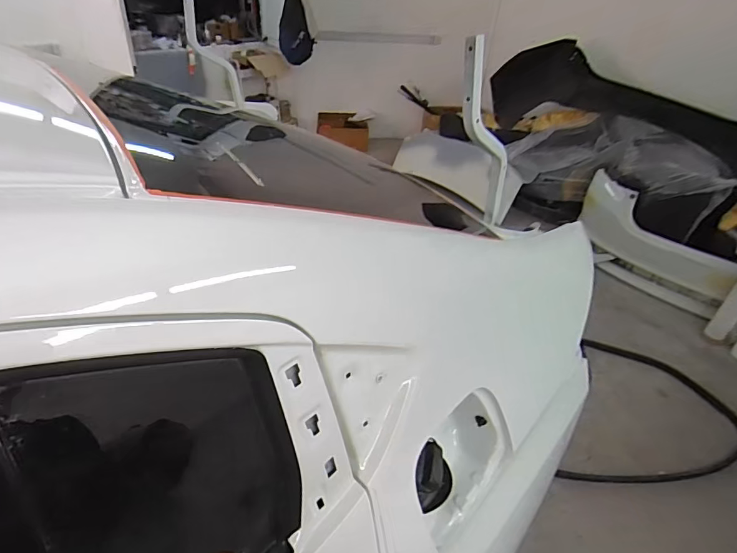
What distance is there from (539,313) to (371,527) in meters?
0.520

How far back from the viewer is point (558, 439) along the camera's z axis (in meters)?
0.881

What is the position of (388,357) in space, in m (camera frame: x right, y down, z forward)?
(0.022, 0.091, 0.510)

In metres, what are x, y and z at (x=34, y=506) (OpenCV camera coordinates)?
(-0.218, 0.150, 0.271)

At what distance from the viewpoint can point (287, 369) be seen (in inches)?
15.92

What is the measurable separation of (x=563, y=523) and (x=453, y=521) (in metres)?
1.304

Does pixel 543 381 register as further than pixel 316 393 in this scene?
Yes

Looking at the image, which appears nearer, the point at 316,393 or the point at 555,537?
the point at 316,393

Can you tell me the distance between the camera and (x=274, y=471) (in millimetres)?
412

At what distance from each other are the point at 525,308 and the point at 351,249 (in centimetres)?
40.3

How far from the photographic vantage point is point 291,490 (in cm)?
42.4

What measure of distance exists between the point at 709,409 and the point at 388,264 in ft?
6.011

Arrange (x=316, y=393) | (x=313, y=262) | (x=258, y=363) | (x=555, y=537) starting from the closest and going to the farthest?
1. (x=258, y=363)
2. (x=316, y=393)
3. (x=313, y=262)
4. (x=555, y=537)

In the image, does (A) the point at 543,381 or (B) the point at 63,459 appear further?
(A) the point at 543,381

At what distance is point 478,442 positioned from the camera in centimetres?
67.5

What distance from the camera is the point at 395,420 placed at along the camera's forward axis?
518mm

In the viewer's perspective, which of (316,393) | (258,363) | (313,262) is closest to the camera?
(258,363)

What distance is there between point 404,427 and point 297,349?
0.194 metres

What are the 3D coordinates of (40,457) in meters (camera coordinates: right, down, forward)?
(-0.223, 0.123, 0.283)

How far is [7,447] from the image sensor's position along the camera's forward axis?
0.255 metres

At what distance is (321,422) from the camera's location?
0.437 metres

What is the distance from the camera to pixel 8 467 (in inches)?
10.05

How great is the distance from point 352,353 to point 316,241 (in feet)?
2.029
